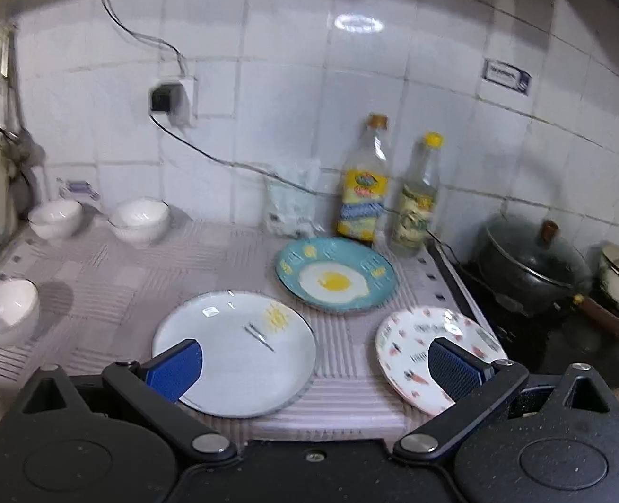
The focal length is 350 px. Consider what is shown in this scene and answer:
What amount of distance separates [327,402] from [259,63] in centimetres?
54.4

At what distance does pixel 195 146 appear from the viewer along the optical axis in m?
0.629

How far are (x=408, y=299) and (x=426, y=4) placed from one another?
53.3cm

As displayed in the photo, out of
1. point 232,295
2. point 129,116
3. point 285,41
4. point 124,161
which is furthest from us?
point 124,161

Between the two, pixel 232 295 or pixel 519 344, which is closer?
pixel 232 295

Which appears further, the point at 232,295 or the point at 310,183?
the point at 310,183

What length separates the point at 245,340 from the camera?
1.481ft

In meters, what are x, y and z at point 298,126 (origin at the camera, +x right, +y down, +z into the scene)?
(-0.021, -0.230, 0.622)

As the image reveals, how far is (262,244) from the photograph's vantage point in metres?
0.662

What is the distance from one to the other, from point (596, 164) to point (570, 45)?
32.0 centimetres

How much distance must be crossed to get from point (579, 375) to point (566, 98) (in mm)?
811

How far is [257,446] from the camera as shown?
0.057 m

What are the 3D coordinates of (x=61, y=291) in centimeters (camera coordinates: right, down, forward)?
(-41.0, 6.3, 47.8)

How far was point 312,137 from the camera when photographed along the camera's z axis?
2.084ft

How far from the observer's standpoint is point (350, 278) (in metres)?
0.597

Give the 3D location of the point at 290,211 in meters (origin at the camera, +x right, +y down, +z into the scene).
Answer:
(-0.036, -0.073, 0.650)

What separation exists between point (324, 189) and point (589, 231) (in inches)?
30.57

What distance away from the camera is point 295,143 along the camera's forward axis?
2.098ft

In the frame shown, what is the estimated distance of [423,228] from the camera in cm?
64.7

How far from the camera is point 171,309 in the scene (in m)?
0.487

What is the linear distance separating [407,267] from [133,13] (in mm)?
708

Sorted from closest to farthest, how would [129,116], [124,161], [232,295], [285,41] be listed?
[232,295] < [285,41] < [129,116] < [124,161]

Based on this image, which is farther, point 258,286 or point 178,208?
point 178,208
